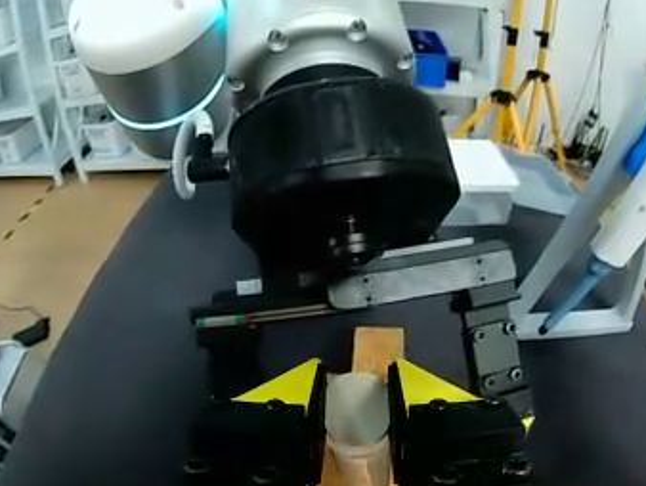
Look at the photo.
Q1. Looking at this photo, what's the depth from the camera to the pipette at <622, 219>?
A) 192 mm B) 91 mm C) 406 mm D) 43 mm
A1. A)

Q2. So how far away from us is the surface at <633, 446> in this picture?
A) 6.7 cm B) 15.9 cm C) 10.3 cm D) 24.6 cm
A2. D)

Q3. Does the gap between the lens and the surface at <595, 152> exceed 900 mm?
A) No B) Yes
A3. B)

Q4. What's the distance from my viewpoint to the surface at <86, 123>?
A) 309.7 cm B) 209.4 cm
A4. B)

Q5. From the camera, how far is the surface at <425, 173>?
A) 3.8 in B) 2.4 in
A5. A)

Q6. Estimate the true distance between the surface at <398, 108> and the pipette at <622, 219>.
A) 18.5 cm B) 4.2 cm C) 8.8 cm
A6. A)

